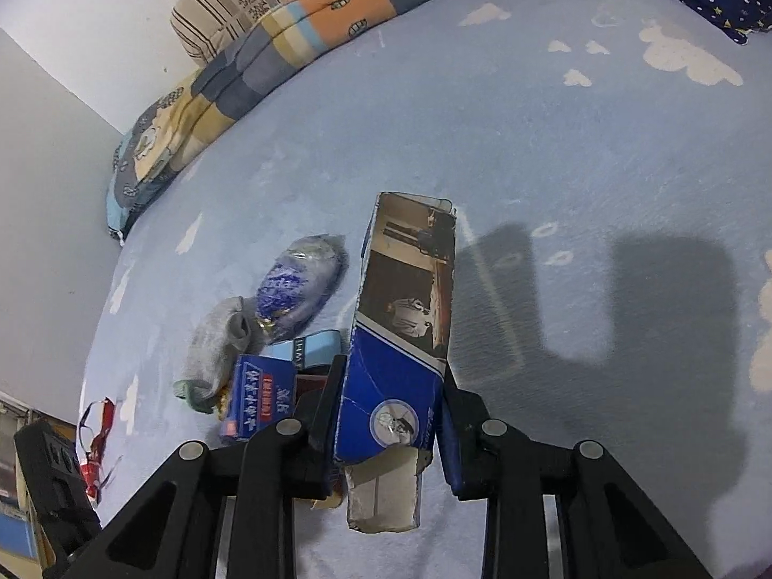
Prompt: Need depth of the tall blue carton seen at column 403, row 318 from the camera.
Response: 10.0cm or so.

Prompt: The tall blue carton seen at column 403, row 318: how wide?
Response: Just about 2.9cm.

